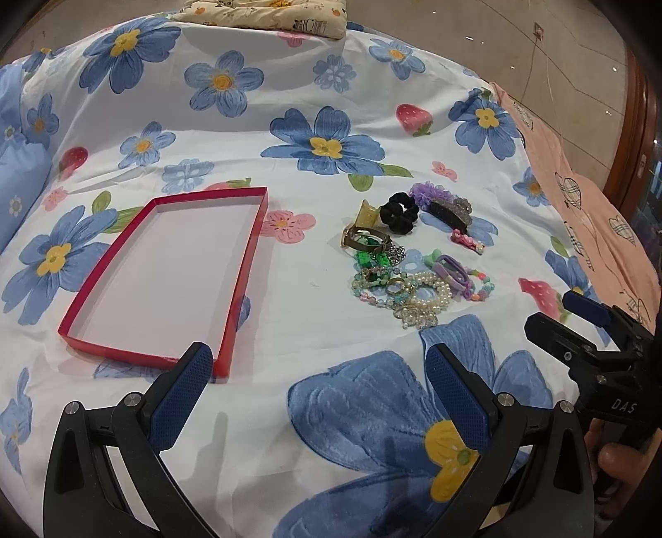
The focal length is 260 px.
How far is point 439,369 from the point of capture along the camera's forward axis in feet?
0.297

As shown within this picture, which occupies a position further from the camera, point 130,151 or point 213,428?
point 130,151

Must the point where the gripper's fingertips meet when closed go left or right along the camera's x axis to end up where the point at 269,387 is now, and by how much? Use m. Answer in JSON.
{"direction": "left", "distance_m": 0.033}

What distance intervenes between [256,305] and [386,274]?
0.473ft

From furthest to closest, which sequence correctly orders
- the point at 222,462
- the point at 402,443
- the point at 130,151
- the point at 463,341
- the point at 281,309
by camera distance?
the point at 130,151, the point at 281,309, the point at 463,341, the point at 402,443, the point at 222,462

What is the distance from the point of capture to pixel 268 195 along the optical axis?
0.392 metres

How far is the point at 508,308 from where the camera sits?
24.2cm

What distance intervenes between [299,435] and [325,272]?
0.179 m

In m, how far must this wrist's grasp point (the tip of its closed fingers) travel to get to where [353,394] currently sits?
0.058

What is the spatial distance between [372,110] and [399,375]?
63.8 centimetres

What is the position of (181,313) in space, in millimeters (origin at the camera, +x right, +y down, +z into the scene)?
(-138, 41, 228)

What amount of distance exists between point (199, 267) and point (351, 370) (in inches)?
8.23

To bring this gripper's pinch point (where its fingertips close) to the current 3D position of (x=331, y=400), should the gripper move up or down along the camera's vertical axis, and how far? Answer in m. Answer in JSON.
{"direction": "down", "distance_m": 0.048}

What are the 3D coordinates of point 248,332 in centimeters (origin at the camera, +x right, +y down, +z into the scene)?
(-6.2, 5.3, 21.5)

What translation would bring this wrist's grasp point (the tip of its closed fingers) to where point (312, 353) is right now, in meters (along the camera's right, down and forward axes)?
(-0.005, 0.032, 0.074)

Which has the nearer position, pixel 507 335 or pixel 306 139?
pixel 507 335

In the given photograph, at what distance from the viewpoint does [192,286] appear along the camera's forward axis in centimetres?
25.4

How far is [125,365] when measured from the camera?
17.1 cm

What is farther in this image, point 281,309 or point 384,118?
point 384,118

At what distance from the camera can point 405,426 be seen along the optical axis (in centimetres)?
15.1

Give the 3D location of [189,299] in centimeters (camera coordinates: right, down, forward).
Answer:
(-13.5, 2.8, 24.1)

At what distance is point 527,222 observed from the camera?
48.0 centimetres

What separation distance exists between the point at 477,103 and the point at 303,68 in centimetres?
53.5

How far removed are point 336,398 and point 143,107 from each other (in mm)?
657

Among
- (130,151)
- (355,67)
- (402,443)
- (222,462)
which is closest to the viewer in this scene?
(222,462)

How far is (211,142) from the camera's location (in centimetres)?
47.4

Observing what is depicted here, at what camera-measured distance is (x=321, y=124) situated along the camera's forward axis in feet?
1.794
